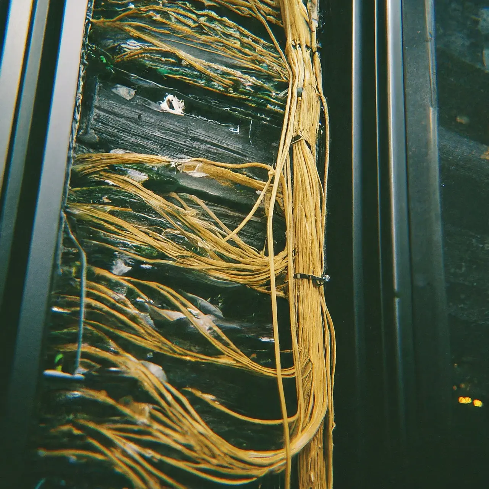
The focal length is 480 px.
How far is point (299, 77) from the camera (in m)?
0.712
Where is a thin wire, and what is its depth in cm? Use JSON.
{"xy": [81, 292], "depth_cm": 56.0}
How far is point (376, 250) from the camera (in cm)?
66.5
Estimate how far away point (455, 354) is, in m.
0.651
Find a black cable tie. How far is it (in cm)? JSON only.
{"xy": [314, 278], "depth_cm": 65.5}
